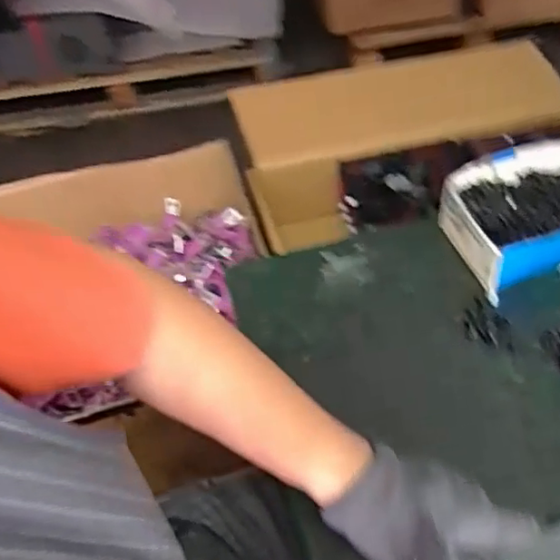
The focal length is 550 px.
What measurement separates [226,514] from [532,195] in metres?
0.42

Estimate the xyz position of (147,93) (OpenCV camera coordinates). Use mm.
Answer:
(-411, -595, 2206)

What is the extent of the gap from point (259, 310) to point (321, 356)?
0.09 meters

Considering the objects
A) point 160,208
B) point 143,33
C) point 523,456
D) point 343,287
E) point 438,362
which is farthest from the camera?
point 143,33

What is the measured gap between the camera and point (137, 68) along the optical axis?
2162 mm

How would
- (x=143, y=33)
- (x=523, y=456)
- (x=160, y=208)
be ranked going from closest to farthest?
(x=523, y=456)
(x=160, y=208)
(x=143, y=33)

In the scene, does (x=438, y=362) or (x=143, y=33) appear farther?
(x=143, y=33)

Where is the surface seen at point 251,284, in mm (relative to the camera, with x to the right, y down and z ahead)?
(-22, 9, 536)

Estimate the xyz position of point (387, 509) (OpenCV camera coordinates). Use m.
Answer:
(0.056, 0.123, 0.273)

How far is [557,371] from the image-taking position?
405 mm

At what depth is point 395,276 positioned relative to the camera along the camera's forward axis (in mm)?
521

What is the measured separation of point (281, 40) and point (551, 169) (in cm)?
184.8

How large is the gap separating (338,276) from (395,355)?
0.11 meters

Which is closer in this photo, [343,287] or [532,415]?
[532,415]

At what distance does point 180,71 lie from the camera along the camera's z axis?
216.7 centimetres

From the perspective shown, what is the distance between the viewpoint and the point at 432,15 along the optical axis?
2.16 m

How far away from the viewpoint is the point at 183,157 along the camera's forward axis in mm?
879

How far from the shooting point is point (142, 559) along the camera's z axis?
0.858 feet

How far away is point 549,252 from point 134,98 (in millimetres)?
1962

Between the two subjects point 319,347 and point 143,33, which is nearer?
point 319,347

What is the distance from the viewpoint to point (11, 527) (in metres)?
0.21

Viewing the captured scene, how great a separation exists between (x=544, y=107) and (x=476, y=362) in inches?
25.60

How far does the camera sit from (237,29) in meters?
2.20
